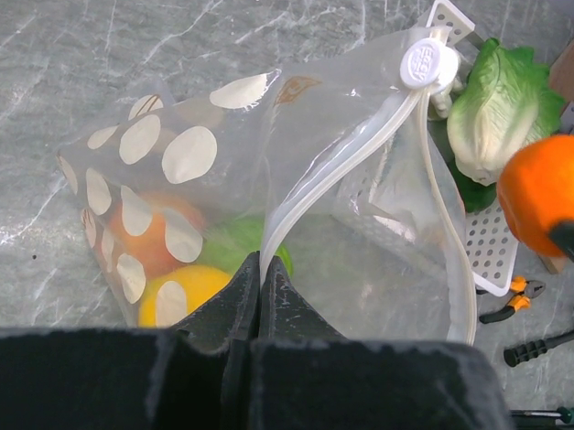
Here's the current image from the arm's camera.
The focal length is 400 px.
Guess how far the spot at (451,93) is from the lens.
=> 46.6 cm
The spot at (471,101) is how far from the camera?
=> 42.6 cm
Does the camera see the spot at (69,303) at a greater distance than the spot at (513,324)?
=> No
